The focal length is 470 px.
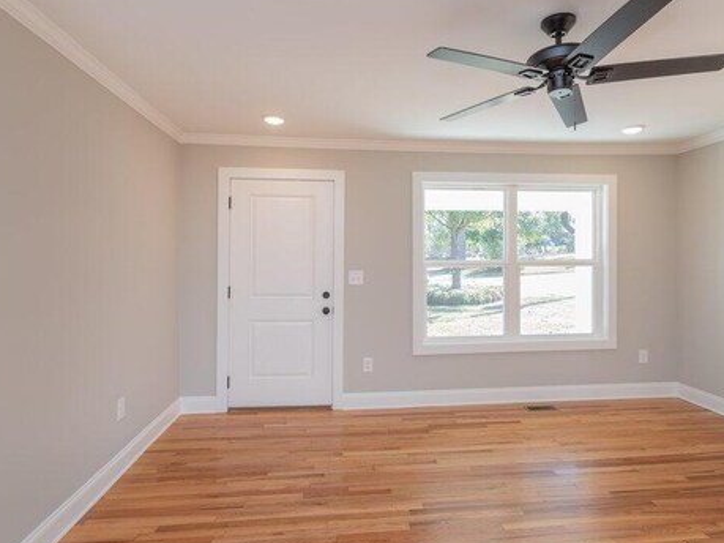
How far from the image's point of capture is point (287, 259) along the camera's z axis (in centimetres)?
408

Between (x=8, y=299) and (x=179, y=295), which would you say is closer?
(x=8, y=299)

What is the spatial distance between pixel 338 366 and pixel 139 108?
96.4 inches

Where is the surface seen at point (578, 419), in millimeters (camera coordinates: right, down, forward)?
(1745, 1186, 3700)

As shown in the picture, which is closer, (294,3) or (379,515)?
(294,3)

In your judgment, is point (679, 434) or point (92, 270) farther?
point (679, 434)

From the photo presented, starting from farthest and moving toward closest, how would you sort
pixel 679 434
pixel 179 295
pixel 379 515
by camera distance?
1. pixel 179 295
2. pixel 679 434
3. pixel 379 515

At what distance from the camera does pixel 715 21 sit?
6.48 feet

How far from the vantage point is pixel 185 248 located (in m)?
3.98

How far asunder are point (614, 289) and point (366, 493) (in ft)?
9.81

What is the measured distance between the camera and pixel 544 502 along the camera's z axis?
242cm

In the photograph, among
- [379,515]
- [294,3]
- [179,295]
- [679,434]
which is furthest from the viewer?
[179,295]

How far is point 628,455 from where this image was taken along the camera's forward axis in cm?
299

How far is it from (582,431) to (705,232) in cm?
204

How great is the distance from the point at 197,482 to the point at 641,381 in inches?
151

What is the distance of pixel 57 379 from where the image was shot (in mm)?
2248

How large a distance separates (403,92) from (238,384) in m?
2.71

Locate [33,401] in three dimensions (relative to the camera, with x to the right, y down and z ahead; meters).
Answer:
(-1.38, 0.55, 2.07)

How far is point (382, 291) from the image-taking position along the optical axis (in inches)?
161

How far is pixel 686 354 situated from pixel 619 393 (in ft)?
2.29

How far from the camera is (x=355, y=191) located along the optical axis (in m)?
4.08

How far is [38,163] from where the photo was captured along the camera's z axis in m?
2.12

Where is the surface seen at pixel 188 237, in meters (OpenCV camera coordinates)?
(-1.43, -0.28, 3.99)
